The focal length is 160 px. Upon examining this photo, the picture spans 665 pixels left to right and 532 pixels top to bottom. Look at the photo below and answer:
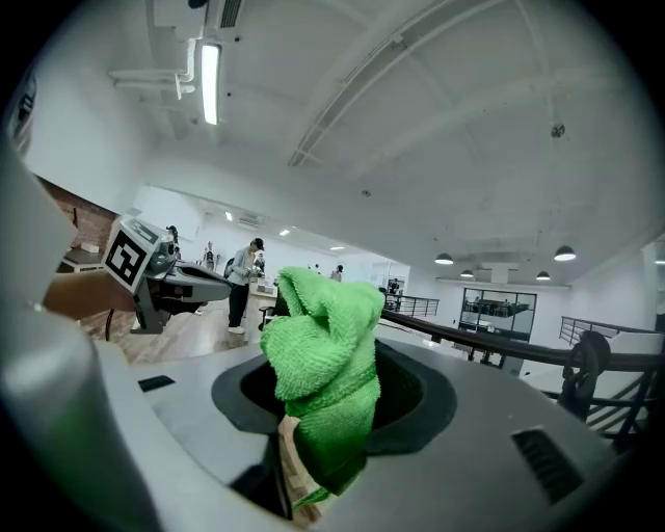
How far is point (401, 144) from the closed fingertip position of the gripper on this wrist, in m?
3.033

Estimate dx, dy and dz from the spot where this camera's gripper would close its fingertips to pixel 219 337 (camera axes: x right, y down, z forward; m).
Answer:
(-1.895, 1.192, 2.038)

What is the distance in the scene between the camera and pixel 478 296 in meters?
4.828

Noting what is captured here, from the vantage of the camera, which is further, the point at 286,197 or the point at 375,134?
the point at 286,197

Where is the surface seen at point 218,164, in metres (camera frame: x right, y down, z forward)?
(-2.189, -1.872, 2.309)

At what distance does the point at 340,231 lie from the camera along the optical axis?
3.660 meters

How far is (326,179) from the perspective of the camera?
3304 mm

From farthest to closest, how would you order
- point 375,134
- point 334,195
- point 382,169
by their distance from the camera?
point 334,195, point 382,169, point 375,134

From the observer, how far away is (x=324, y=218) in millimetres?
3437

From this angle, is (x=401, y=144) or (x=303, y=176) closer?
(x=401, y=144)

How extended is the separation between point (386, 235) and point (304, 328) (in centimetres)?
442.7

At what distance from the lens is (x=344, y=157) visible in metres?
2.661

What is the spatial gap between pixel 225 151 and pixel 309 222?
227.3 centimetres

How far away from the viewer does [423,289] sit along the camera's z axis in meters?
5.618

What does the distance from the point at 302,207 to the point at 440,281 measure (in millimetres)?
6247

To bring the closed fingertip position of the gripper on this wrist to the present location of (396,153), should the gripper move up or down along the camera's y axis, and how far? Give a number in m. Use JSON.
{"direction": "up", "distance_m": 1.947}

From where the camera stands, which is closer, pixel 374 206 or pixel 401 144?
pixel 401 144

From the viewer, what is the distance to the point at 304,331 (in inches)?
2.62

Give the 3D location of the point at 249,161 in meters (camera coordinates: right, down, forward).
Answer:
(-1.658, -2.007, 2.582)

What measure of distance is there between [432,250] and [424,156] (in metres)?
3.570

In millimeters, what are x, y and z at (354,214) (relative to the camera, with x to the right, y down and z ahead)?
(516, -1173, 3703)

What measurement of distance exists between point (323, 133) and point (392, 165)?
1.356 metres

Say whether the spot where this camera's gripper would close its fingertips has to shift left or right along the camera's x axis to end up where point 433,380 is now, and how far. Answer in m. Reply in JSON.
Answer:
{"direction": "right", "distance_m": 0.049}

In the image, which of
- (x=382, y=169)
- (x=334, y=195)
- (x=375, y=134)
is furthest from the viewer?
(x=334, y=195)

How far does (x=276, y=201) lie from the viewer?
2935 millimetres

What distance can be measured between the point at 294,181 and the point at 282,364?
3562mm

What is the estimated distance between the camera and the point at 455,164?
79.73 inches
